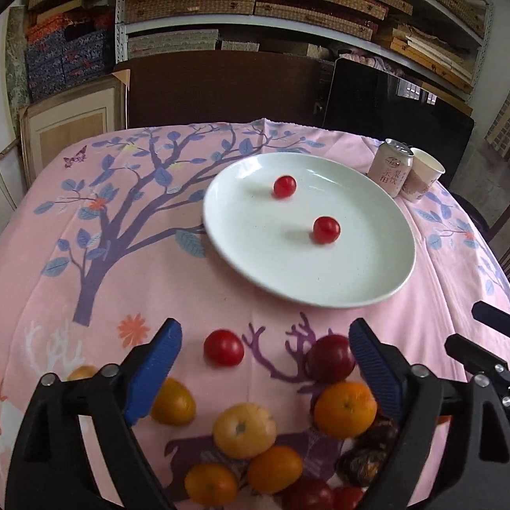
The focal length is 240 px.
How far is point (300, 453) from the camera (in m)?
0.141
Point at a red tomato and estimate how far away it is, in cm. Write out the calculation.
Location: (223, 347)
Endpoints: (203, 348), (244, 348)
Size in the image = 244 − 203 = 41 px
True size ≈ 3.0 cm
Depth = focal length × true size ÷ size in the image = 240 × 3.0 ÷ 41 = 17.6 cm
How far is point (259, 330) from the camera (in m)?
0.202
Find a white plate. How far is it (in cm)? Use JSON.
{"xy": [346, 290], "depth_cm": 23.2}
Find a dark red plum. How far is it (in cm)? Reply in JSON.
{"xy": [330, 358], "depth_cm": 16.2}
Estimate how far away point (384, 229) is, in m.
0.292
